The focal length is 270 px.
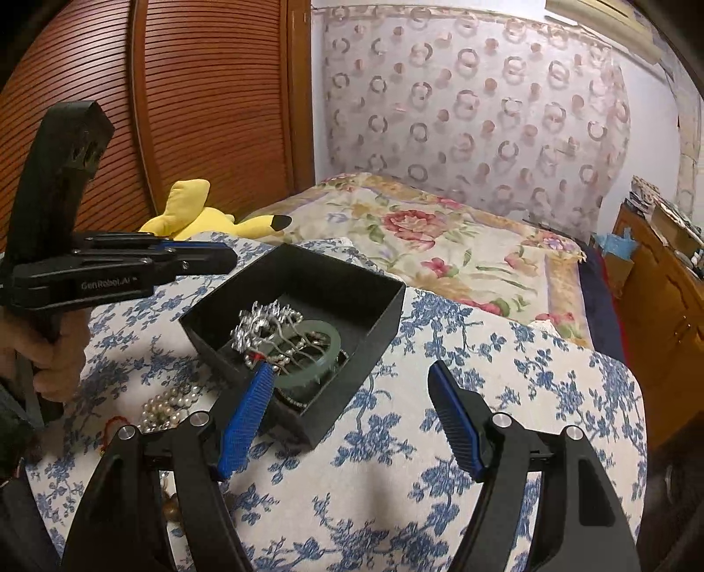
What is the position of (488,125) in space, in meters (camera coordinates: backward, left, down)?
(-1.370, -0.917, -1.142)

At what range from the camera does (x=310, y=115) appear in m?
1.752

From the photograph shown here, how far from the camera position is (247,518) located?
0.120 m

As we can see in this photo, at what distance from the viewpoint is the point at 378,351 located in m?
0.202

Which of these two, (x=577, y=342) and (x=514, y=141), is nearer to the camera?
(x=577, y=342)

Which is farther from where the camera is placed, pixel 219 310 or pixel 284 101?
pixel 284 101

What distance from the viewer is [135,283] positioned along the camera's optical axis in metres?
0.096

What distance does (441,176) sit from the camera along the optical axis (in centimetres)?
176.6

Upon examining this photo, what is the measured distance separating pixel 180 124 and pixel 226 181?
323 millimetres

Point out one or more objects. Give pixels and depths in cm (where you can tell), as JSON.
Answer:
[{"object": "black box", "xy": [383, 308]}, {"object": "flowered bed", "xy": [440, 247], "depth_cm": 89.7}, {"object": "green bangle", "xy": [308, 352]}, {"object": "blue-flowered cloth", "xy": [396, 484], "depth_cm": 14.1}, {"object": "pearl necklace", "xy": [170, 403]}, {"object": "yellow plush toy", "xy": [198, 216], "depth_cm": 60.5}]

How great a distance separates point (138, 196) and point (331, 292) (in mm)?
841

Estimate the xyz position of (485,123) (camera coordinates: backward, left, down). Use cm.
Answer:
(-137.3, -89.7, -115.4)

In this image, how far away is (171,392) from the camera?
0.607ft

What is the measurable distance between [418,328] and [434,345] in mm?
24

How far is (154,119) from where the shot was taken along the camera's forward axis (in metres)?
0.534

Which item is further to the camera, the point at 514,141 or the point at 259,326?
the point at 514,141

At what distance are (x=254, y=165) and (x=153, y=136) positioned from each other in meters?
0.499

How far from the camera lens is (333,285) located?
0.787 ft
